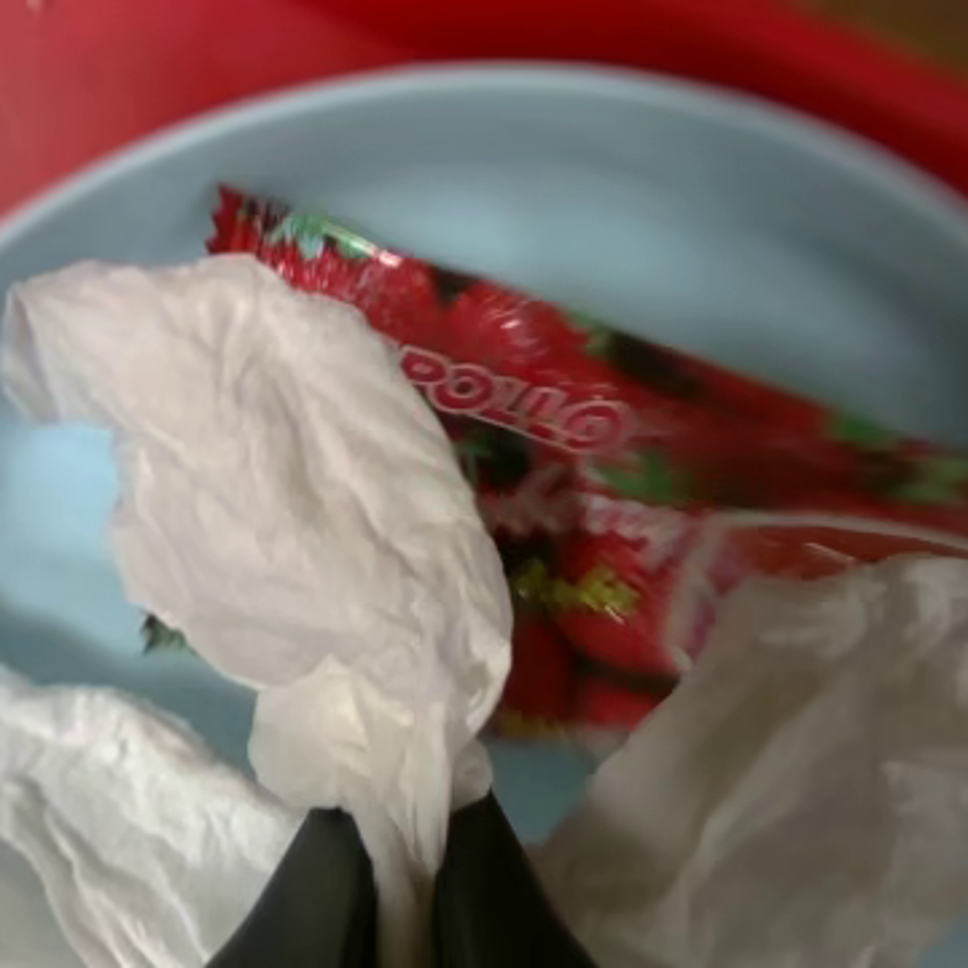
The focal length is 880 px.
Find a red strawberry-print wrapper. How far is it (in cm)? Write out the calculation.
Location: (673, 482)
Edge pixels: (636, 723), (757, 383)
Span in the image = √((757 - 636)² + (723 - 383)²) = 361 px
Real span ≈ 4.7 cm
Distance = focal length × real span / span in the image = 880 × 4.7 / 361 = 11.5 cm
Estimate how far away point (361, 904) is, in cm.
6.4
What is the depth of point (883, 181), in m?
0.10
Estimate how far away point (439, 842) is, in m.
0.07
